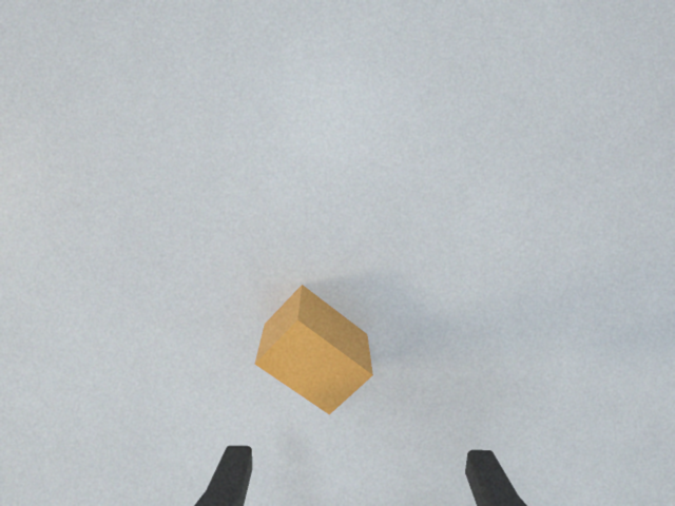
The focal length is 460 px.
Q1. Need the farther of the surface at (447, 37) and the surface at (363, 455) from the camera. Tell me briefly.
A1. The surface at (363, 455) is more distant.

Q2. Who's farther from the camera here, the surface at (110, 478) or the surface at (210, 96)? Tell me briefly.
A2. The surface at (110, 478) is further away.

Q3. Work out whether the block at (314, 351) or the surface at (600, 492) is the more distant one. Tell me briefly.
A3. The surface at (600, 492) is the farther one.

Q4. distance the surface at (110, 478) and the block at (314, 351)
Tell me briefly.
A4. 14.3 centimeters or so.

